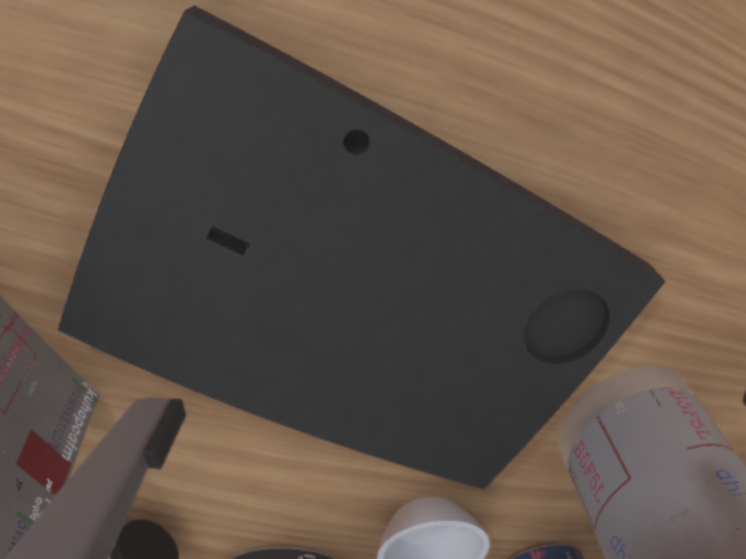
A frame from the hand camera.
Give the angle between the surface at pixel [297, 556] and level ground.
89 deg
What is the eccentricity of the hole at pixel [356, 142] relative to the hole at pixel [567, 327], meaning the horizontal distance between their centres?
10 cm
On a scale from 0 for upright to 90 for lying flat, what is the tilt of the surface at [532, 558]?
0 deg
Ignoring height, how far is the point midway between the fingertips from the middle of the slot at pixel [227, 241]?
6 cm
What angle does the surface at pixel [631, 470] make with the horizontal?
90 deg
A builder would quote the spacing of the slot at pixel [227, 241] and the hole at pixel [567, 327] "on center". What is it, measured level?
12 cm
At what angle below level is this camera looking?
59 deg
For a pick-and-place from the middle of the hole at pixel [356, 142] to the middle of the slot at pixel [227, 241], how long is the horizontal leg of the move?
5 cm
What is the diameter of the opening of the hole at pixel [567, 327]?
3 cm
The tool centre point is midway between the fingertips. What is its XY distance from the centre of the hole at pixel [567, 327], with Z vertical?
8 cm
